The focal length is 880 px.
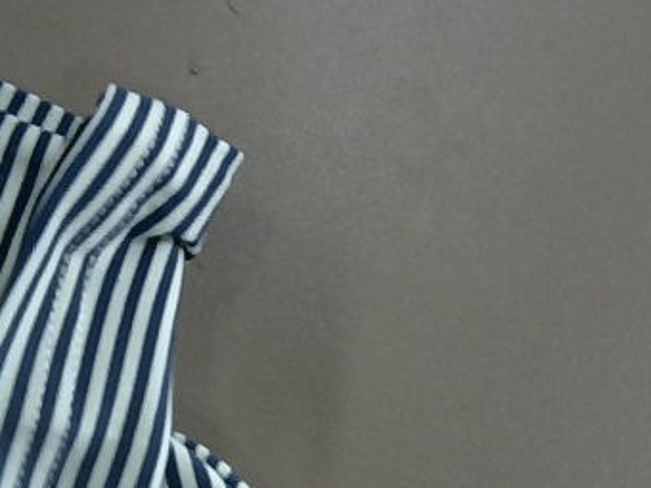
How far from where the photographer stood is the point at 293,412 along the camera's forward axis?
221mm

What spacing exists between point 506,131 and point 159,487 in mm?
143

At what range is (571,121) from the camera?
270 mm

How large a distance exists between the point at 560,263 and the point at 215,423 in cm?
11.1

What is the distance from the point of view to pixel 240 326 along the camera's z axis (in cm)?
22.0

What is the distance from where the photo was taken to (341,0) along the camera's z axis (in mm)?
248

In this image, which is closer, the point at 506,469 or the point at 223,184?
the point at 223,184

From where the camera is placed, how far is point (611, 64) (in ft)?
0.917

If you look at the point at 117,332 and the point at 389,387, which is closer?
the point at 117,332

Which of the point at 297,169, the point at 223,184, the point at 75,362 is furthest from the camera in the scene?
the point at 297,169

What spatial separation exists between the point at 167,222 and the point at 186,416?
47 millimetres

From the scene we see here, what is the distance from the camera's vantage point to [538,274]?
256 mm

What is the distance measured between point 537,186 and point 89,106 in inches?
5.04

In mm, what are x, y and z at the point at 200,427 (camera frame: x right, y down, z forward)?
(-30, 45, 212)

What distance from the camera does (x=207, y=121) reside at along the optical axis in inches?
8.95

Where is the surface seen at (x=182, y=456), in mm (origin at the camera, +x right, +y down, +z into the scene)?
(-32, 47, 192)

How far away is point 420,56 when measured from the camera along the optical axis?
254 millimetres

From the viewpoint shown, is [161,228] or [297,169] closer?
[161,228]

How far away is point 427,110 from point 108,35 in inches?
3.53

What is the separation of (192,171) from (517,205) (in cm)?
9.9

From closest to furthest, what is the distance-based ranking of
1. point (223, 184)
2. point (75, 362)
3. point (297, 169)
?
point (75, 362), point (223, 184), point (297, 169)

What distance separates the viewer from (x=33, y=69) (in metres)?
0.213

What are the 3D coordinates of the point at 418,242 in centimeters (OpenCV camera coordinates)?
(2.5, 0.0, 24.3)
